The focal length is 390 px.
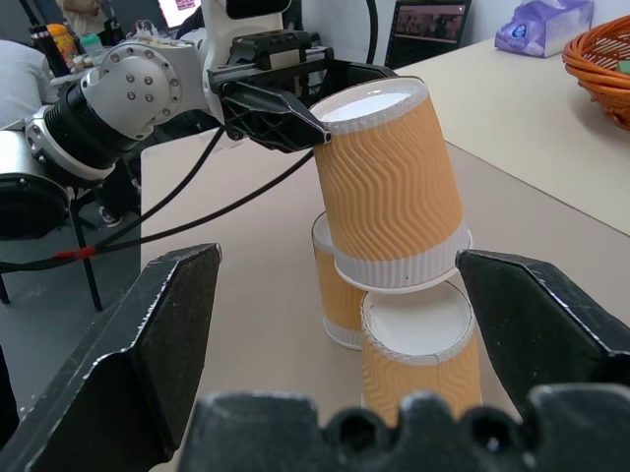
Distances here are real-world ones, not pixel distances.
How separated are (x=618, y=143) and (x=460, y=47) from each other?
0.641 metres

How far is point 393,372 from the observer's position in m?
0.175

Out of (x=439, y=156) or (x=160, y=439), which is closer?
(x=160, y=439)

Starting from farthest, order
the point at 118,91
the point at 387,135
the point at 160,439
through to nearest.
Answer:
the point at 118,91 > the point at 387,135 > the point at 160,439

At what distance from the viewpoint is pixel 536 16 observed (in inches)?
26.76

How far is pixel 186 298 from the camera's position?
0.074 meters

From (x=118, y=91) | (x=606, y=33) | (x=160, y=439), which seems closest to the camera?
(x=160, y=439)

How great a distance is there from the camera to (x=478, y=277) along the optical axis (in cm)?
9.3

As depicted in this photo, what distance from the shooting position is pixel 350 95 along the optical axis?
0.181m

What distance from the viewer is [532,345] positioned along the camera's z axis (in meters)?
0.072

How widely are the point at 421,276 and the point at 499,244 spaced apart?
186 mm

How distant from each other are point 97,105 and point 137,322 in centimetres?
25.9

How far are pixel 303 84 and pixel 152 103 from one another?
4.52 inches

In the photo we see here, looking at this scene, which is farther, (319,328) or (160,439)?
(319,328)

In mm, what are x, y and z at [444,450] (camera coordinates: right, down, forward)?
(15, 24, 42)

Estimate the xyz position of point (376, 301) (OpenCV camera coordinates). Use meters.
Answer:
(0.034, 0.035, 0.195)

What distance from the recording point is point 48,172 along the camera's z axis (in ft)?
0.936

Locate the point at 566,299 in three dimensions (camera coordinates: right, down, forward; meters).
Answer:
(0.044, 0.012, 0.066)

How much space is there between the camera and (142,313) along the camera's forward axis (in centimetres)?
6.2

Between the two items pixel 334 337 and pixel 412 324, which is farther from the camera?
pixel 334 337

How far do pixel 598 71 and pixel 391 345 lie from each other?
0.423m

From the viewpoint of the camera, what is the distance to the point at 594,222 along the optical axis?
0.327 meters

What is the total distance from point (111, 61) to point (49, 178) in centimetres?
9.9
